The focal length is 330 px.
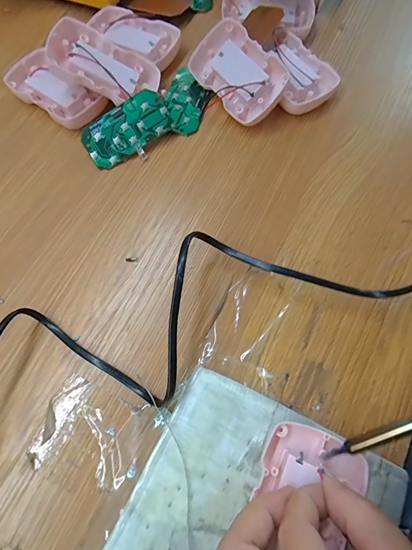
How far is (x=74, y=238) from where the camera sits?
0.255 metres

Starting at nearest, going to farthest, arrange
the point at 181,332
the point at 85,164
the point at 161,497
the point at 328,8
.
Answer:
the point at 161,497, the point at 181,332, the point at 85,164, the point at 328,8

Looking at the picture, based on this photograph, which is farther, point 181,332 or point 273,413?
point 181,332

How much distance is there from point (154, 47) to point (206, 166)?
0.133 metres

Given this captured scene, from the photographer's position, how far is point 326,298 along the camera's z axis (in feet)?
0.771

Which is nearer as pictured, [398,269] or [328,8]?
[398,269]

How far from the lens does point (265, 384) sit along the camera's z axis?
21.3 cm

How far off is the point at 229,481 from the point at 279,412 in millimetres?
49

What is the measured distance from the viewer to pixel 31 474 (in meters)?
0.198

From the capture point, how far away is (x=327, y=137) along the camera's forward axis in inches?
11.33

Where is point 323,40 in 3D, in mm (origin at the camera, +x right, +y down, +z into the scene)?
(119, -235, 331)

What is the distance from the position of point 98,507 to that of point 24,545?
0.045m

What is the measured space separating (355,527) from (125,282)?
0.189 meters

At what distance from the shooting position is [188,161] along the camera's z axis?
0.911 ft

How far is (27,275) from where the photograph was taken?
0.800 feet

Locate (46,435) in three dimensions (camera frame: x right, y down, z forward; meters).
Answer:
(-0.099, 0.100, 0.205)

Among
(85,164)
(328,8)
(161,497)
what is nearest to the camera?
(161,497)

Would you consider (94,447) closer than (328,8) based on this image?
Yes

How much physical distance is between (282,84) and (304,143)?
0.051 m

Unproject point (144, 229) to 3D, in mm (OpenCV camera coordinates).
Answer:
(-48, -35, 255)

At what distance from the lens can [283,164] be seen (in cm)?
27.9

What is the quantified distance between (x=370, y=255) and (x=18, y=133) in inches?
12.45

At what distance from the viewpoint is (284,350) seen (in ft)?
0.730
